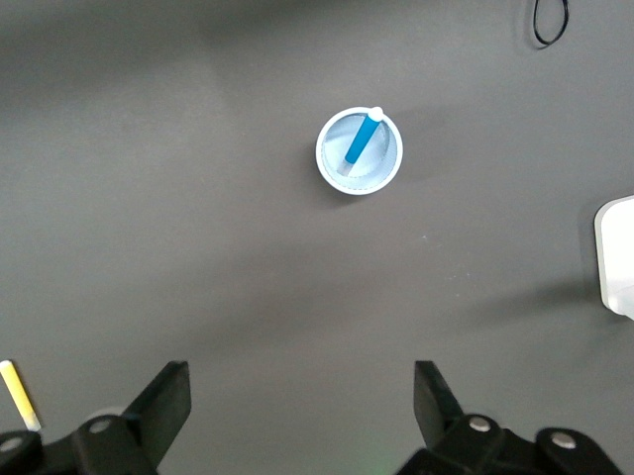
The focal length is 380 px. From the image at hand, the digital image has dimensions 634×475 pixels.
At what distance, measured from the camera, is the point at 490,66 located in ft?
1.542

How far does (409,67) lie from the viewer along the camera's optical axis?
47.2 centimetres

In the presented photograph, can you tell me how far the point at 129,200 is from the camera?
1.723ft

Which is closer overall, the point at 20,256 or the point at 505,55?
the point at 505,55

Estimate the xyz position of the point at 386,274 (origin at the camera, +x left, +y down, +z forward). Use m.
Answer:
(-0.096, 0.051, 0.548)

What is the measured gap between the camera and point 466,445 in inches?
3.76

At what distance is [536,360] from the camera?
1.909ft

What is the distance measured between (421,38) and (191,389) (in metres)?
0.604

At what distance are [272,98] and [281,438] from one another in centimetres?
53.1

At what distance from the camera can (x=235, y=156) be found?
506 millimetres

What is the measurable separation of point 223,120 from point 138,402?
17.03 inches

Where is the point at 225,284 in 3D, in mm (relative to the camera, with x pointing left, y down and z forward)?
(137, 66, 557)

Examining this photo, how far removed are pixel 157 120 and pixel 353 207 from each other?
28.1 cm

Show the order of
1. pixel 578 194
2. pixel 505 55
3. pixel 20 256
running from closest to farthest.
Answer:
pixel 505 55 → pixel 578 194 → pixel 20 256

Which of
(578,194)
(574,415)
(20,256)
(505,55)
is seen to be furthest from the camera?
(574,415)

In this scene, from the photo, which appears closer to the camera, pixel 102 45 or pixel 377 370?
pixel 102 45

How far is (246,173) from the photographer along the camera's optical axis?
51.2cm

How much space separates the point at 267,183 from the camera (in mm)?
515

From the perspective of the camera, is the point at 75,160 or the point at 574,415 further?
the point at 574,415

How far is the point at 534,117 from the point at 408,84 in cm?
16.7

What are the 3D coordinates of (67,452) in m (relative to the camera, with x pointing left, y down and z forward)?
(0.067, 0.057, 0.101)

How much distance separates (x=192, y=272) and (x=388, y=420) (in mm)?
389

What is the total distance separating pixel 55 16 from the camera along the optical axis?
46.4 centimetres
